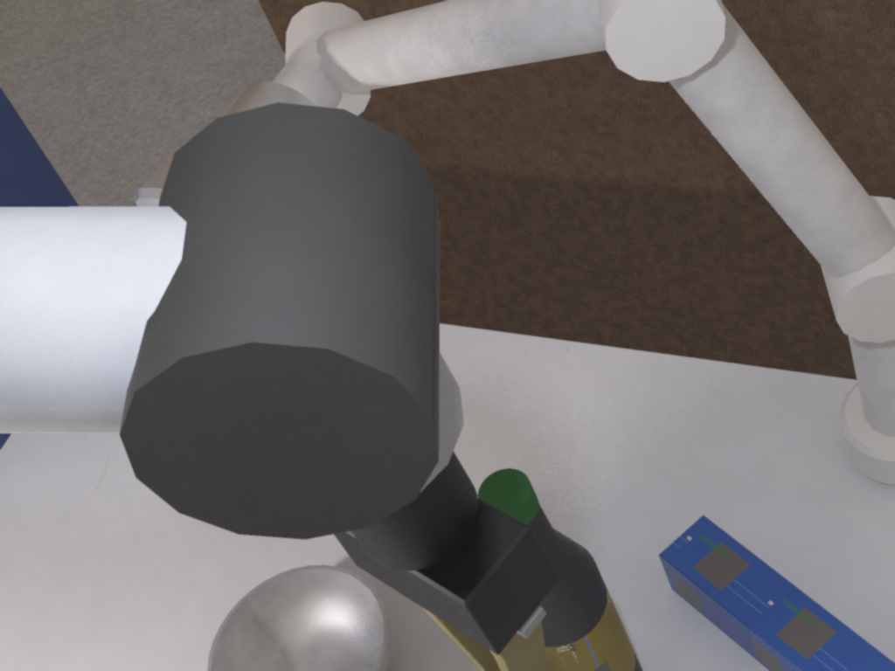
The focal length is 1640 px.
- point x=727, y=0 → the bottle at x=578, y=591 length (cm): 66
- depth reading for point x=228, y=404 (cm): 53
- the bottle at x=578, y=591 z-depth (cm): 94
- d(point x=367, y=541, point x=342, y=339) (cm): 16
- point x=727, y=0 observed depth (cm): 140
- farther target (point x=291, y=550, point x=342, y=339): point x=291, y=550
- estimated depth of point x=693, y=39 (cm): 82
